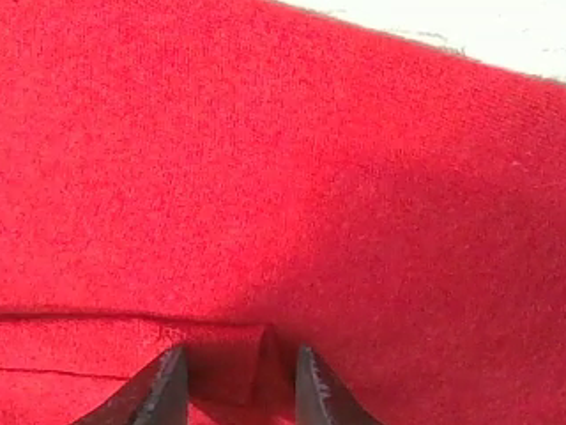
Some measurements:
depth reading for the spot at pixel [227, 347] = 0.15 metres.
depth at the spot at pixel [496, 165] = 0.13 metres.
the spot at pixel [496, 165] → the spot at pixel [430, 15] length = 0.03 metres.
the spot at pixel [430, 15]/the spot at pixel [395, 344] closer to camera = The spot at pixel [430, 15].
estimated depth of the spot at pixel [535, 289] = 0.13 metres.
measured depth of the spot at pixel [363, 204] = 0.13 metres.
